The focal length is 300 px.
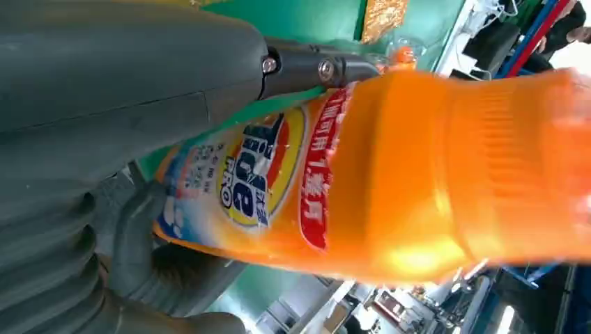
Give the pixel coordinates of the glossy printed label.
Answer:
(272, 174)

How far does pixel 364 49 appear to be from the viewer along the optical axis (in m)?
0.476

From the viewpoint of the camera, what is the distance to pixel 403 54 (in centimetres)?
50.0

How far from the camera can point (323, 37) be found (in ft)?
1.244
